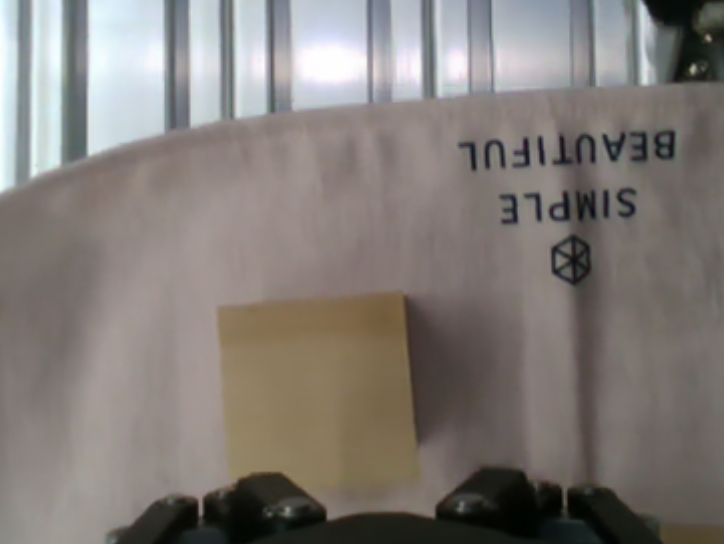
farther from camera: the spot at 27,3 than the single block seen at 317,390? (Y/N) Y
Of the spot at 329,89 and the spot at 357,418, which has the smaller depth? spot at 357,418
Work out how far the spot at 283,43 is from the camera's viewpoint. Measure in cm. 34.8
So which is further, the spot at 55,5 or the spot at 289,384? spot at 55,5
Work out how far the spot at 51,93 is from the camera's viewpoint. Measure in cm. 35.3
